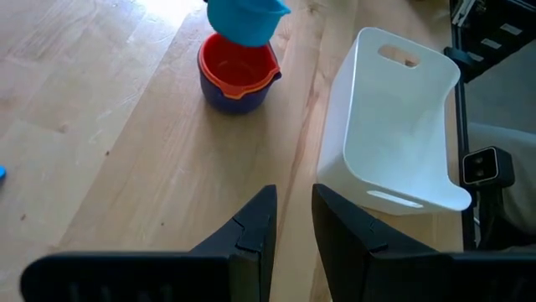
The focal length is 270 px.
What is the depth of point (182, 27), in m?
0.353
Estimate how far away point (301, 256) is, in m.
0.280
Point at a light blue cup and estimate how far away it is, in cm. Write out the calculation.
Location: (243, 19)
Endpoints: (210, 23), (277, 23)
Size in pixels = 277 - 210 = 67 px
Real size ≈ 6.0 cm
Distance = focal length × real size / size in pixels = 270 × 6.0 / 67 = 24.2 cm
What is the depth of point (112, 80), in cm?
30.3
